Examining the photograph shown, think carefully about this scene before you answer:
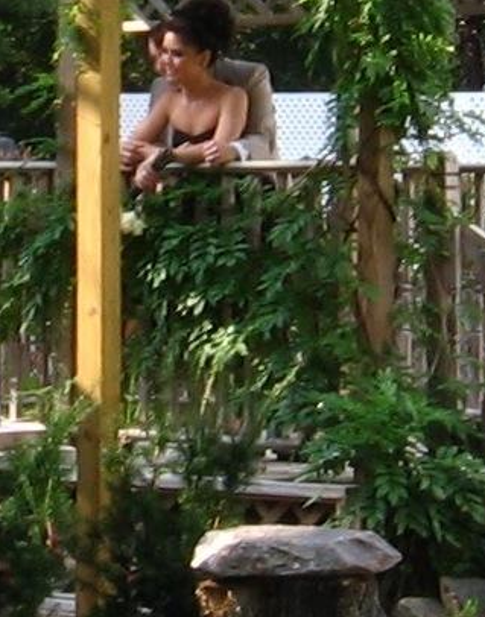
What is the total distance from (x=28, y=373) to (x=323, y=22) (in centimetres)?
238

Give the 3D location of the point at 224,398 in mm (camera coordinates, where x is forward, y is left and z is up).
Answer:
(18548, 68, -335)

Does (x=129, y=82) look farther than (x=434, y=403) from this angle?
Yes

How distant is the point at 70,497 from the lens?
57.4 feet

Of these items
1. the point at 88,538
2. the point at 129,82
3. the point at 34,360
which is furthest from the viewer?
the point at 129,82

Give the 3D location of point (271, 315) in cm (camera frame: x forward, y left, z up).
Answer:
(1800, -10, -2)

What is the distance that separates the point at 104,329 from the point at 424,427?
3.86ft

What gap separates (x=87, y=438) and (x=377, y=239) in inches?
65.1

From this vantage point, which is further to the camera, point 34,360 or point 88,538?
point 34,360

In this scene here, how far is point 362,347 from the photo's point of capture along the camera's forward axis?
18.0 m

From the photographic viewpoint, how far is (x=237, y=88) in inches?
772

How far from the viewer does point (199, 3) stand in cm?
1942

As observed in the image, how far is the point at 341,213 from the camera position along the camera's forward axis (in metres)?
18.4

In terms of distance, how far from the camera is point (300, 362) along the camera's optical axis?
1803 centimetres

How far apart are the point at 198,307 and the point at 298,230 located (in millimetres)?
549

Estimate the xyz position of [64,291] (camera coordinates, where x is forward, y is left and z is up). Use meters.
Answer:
(18.98, 0.67, 0.07)

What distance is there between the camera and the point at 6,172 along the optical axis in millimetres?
20583

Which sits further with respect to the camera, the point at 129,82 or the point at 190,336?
the point at 129,82

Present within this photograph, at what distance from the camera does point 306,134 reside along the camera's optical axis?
39.7 metres

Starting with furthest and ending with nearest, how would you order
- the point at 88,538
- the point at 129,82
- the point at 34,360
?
the point at 129,82, the point at 34,360, the point at 88,538

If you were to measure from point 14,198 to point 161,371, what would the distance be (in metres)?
1.16

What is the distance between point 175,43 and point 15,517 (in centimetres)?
363

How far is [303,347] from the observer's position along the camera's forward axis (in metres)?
17.9
